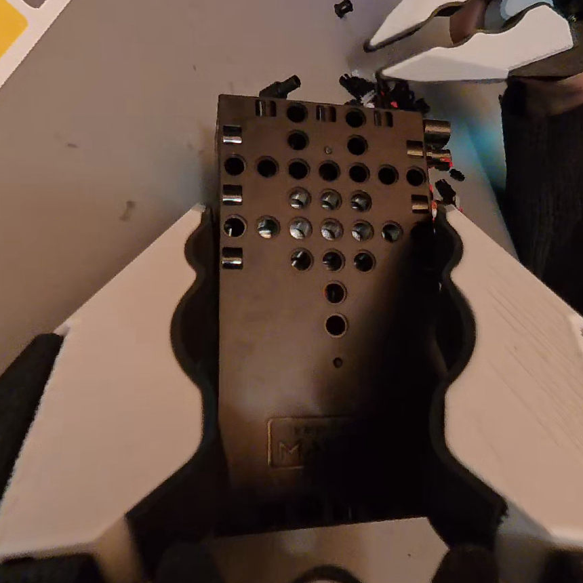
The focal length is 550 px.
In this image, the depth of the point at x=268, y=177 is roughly 137 mm.
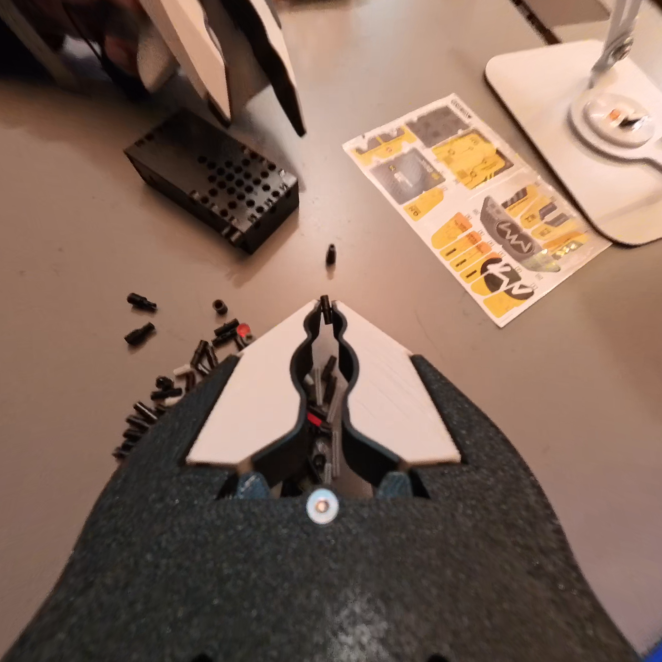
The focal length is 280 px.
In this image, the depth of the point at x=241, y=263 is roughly 196 mm.
